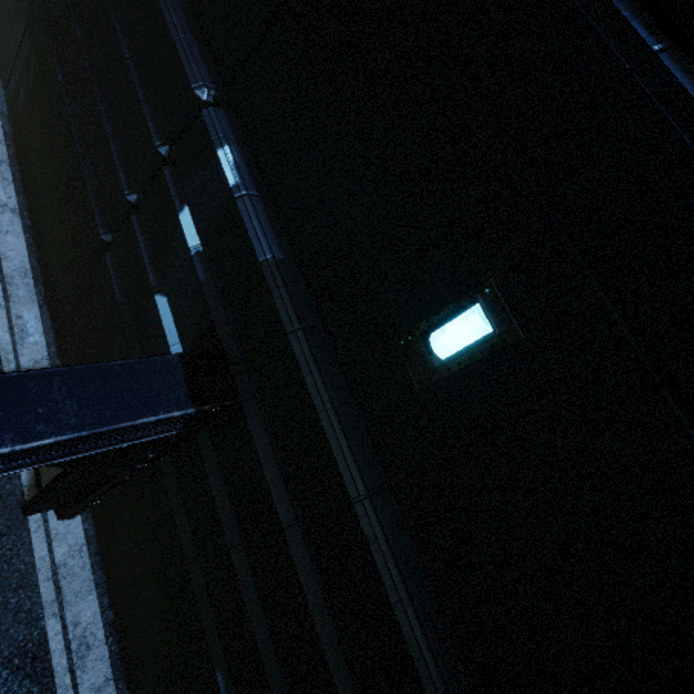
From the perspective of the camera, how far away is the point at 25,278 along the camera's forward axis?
877 cm

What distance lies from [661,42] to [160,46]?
206 inches

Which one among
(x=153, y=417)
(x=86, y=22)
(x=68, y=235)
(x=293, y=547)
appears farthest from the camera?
(x=68, y=235)

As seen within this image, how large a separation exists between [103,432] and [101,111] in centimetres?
507

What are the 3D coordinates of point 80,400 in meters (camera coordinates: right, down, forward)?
(-2.09, 0.40, 3.79)

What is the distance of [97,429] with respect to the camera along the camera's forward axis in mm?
3799

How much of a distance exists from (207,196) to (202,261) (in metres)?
0.70

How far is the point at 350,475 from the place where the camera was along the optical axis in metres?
4.11

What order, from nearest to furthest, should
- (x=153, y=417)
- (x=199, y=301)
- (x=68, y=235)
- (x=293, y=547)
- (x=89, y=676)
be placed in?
(x=153, y=417), (x=293, y=547), (x=199, y=301), (x=89, y=676), (x=68, y=235)

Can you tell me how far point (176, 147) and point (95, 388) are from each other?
2.94 meters

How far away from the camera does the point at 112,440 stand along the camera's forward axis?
433 cm

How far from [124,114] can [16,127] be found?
18.3ft

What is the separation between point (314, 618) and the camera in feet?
14.7

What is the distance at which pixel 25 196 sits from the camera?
9.40 m

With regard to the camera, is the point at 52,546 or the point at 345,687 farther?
the point at 52,546

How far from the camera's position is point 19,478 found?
7.56 metres

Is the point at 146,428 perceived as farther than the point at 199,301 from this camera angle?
No

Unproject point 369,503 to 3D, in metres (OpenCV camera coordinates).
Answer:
(0.16, 1.21, 4.06)

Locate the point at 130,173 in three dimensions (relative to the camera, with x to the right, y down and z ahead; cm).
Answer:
(-283, -226, 602)

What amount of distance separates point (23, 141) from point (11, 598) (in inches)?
322

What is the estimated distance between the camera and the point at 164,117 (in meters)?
5.41

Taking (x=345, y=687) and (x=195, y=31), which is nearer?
(x=345, y=687)

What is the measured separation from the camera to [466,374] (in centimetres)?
353
